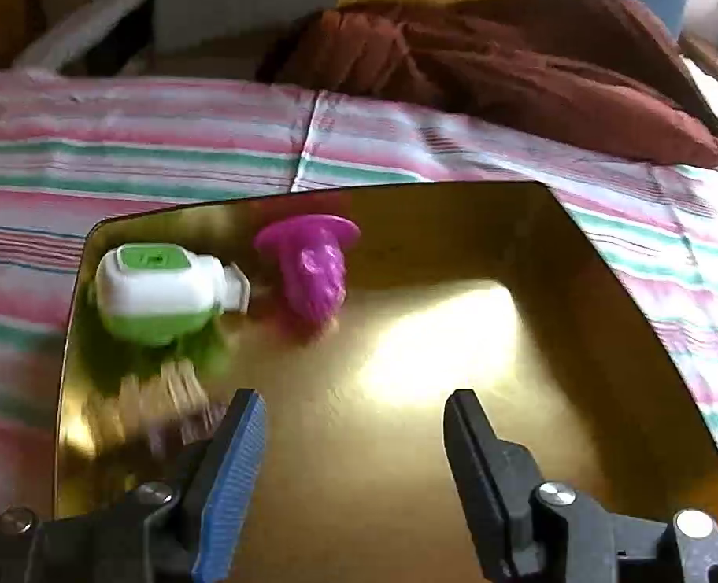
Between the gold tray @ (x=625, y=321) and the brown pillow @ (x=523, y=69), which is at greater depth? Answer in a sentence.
Between the gold tray @ (x=625, y=321) and the brown pillow @ (x=523, y=69), the one lying at greater depth is the brown pillow.

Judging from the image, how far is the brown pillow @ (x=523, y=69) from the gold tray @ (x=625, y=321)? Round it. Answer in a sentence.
The segment joining the brown pillow @ (x=523, y=69) and the gold tray @ (x=625, y=321) has a length of 30 centimeters.

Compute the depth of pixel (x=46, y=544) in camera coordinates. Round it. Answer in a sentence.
The camera is separated from pixel (x=46, y=544) by 6 centimeters.

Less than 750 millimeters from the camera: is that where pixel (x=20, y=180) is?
yes

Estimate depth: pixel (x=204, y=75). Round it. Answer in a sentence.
From the lens, pixel (x=204, y=75) is about 81 centimeters away.

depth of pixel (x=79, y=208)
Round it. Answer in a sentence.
From the lens, pixel (x=79, y=208) is about 30 centimeters away.

